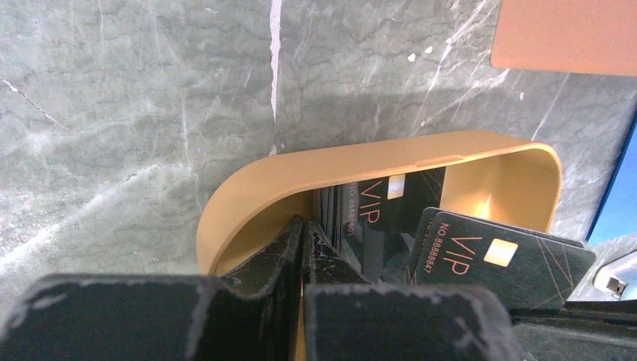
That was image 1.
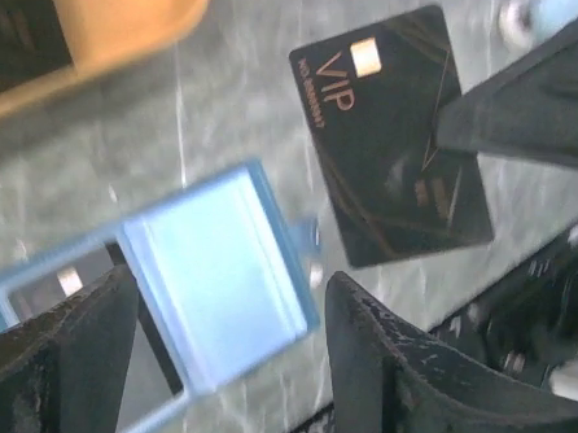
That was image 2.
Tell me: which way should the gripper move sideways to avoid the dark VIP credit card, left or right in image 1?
Left

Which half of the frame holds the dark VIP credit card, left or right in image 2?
Right

